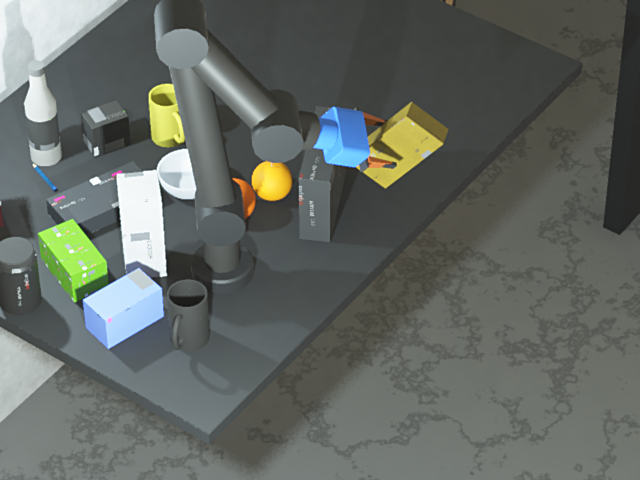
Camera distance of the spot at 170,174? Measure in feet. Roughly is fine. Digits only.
15
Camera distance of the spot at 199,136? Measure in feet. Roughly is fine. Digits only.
14
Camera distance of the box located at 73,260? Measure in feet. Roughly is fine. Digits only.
14
